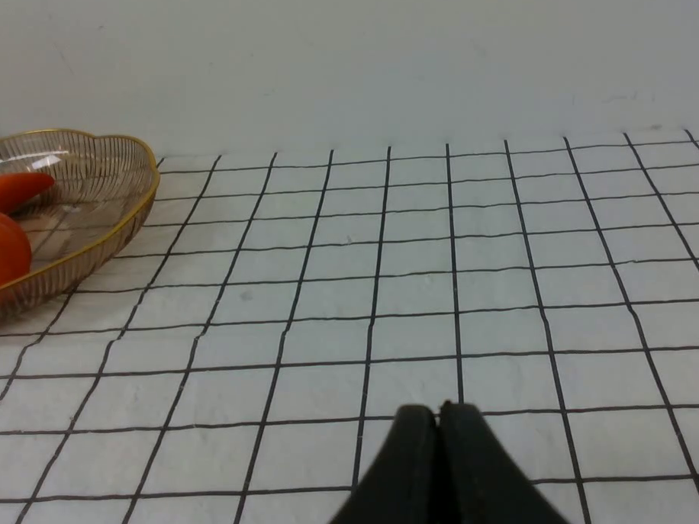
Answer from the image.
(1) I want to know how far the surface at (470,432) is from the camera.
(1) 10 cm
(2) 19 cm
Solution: (1) 10 cm
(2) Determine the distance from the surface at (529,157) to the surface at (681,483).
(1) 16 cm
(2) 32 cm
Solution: (2) 32 cm
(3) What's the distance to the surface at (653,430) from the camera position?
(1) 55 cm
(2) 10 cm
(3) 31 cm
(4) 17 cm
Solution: (3) 31 cm
